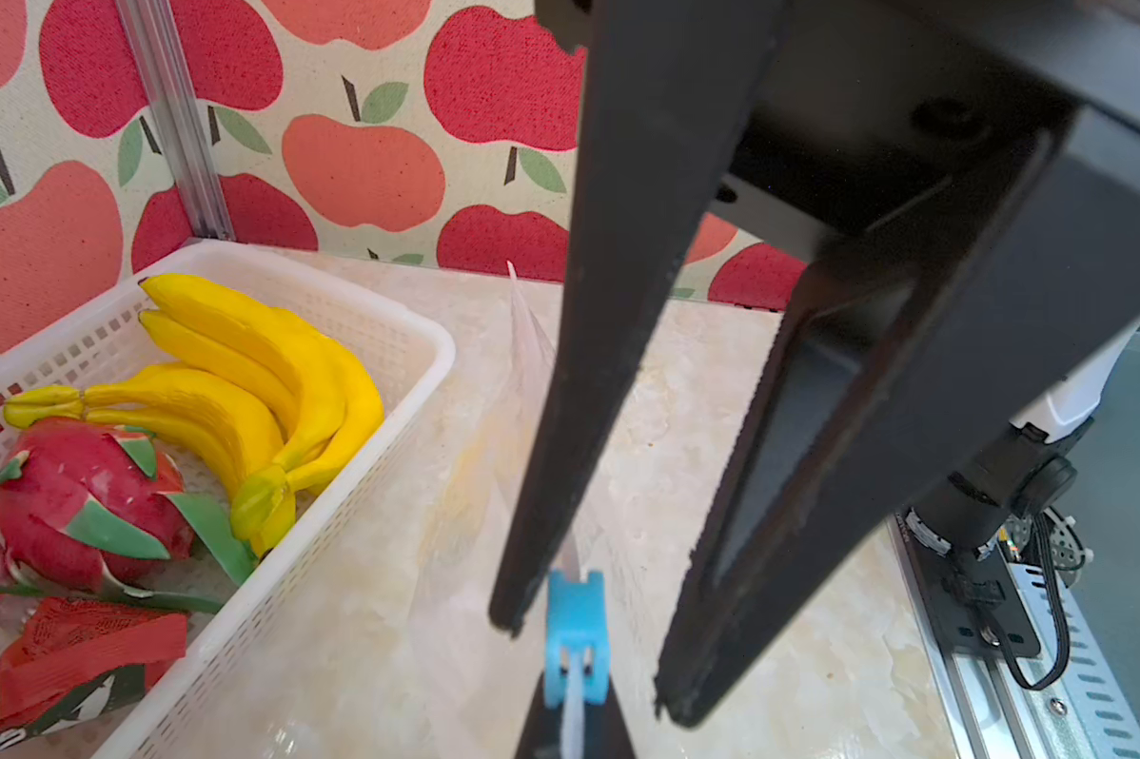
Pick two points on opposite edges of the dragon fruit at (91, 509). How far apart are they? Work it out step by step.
Physical size ≈ 10.0 cm
Opposite edges: (66, 419), (110, 577)
Size in the image = √((110 − 66)² + (577 − 419)²) = 164 px
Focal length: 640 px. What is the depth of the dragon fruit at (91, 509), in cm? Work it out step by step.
Depth = focal length × physical size ÷ size in the image = 640 × 10.0 ÷ 164 = 39.0 cm
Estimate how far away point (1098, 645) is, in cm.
46.1
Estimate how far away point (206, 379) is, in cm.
47.8
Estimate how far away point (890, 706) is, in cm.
41.9
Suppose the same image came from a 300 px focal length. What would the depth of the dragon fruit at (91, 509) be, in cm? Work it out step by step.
Depth = focal length × physical size ÷ size in the image = 300 × 10.0 ÷ 164 = 18.3 cm
